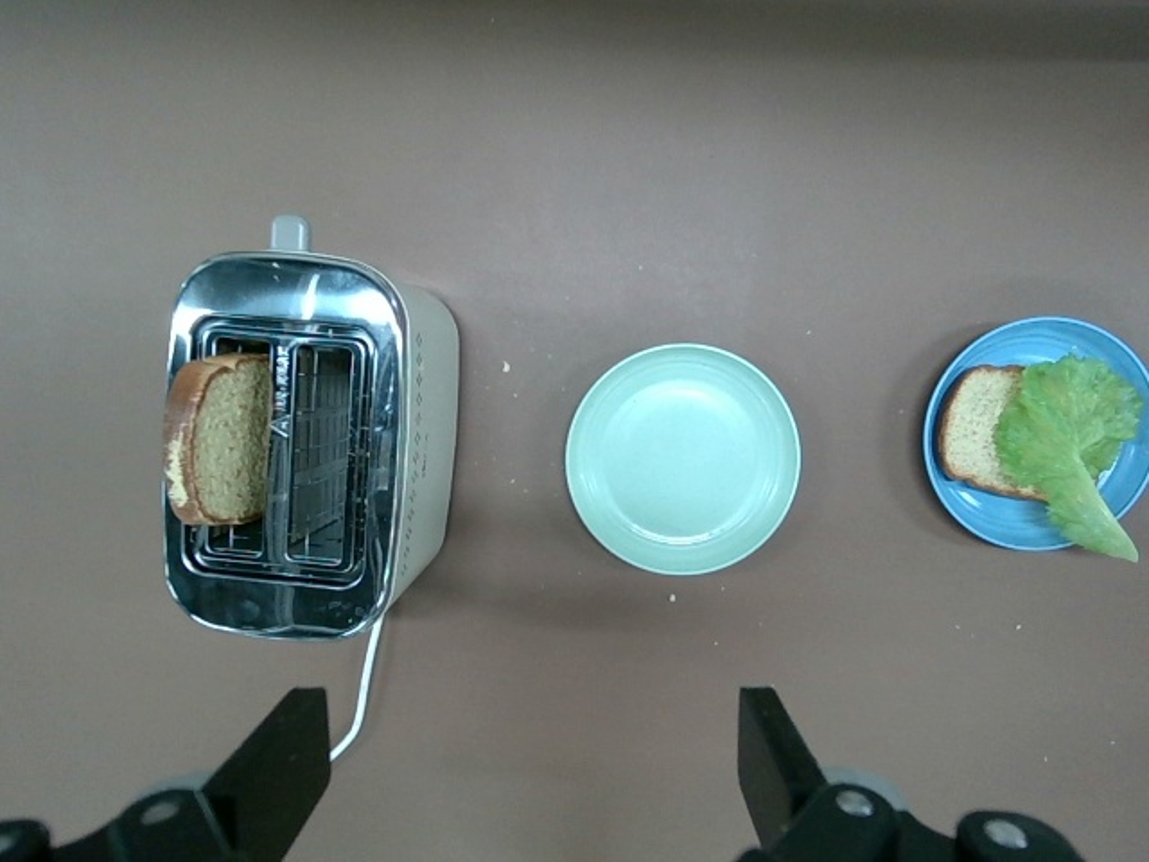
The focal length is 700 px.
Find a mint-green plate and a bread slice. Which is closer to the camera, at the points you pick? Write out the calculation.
Mint-green plate: pixel (684, 449), depth ~ 60.6 cm
Bread slice: pixel (218, 417), depth ~ 41.1 cm
Compare the depths: 41.1 < 60.6
Answer: bread slice
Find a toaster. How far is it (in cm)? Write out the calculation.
Pixel: (361, 345)
Edges: (305, 639), (316, 254)
Apparent span = sqrt((316 - 305)**2 + (639 - 254)**2) = 385 px
Actual span ~ 24.4 cm
Depth = focal length * actual span / apparent span = 700 * 24.4 / 385 = 44.4 cm
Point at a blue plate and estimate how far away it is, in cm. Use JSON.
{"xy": [1008, 521], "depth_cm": 60.0}
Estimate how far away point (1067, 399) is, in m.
0.561
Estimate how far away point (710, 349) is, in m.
0.580
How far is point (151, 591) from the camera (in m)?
0.641
